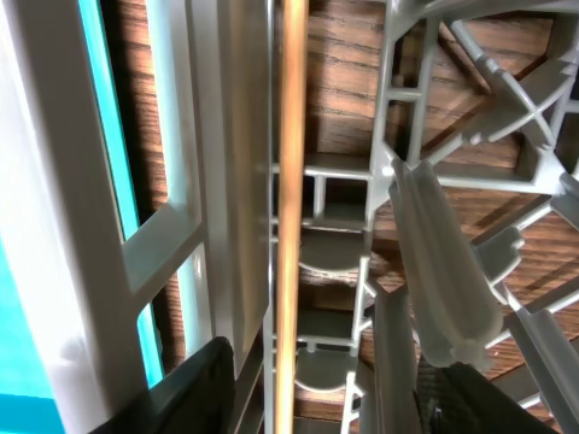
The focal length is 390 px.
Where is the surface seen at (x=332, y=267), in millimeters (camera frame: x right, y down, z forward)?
(15, 17, 134)

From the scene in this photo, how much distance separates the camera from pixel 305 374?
0.159 meters

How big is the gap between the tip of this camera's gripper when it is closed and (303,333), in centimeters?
6.9

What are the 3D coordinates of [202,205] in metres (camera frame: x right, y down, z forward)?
(-0.019, -0.003, 0.088)

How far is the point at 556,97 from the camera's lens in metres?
0.092

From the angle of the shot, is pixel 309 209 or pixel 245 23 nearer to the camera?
pixel 245 23

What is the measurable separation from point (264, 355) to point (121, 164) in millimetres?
90

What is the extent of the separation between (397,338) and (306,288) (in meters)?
0.049

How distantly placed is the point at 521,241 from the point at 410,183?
48mm

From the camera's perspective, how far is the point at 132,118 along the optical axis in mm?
147

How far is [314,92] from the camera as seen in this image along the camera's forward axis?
129 millimetres

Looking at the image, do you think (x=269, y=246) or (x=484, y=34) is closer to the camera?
(x=484, y=34)

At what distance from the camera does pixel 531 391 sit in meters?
0.158

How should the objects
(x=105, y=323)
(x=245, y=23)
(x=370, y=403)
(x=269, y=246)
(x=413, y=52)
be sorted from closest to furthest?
(x=105, y=323), (x=245, y=23), (x=413, y=52), (x=269, y=246), (x=370, y=403)

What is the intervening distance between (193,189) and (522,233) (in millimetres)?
117

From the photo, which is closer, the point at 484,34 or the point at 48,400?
the point at 484,34

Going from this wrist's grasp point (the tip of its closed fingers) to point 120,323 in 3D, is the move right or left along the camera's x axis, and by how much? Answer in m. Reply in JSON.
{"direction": "left", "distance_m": 0.034}

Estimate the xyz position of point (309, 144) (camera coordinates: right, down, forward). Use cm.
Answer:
(0.7, -2.5, 13.6)

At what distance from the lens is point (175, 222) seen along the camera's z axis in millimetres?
85

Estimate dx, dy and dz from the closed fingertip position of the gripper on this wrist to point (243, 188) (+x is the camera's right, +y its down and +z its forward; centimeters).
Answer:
(-2.0, -4.2, 0.7)

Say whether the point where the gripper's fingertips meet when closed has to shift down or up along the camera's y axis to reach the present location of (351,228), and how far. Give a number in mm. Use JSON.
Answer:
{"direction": "up", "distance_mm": 30}

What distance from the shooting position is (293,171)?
0.393ft

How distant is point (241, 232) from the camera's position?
104 mm

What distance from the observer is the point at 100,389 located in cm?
6.1

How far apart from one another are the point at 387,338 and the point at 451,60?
90 mm

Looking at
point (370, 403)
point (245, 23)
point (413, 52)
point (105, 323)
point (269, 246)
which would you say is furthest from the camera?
point (370, 403)

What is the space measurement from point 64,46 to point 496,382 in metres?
0.196
